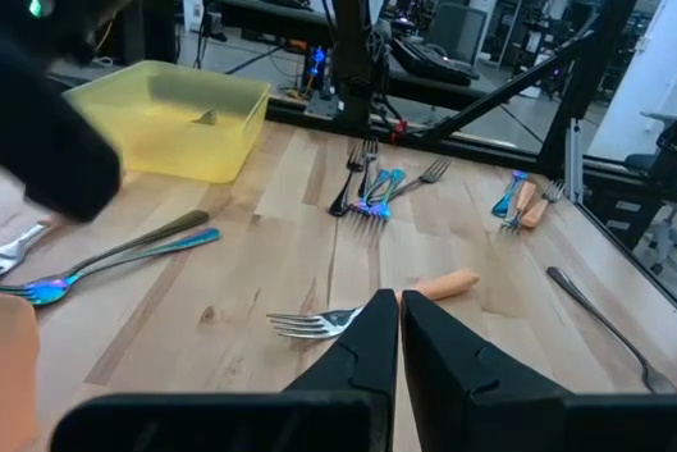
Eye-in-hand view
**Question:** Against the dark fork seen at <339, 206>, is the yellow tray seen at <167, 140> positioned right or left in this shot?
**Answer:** Left.

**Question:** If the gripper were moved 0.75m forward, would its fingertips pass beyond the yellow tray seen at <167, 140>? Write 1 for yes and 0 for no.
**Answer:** 1

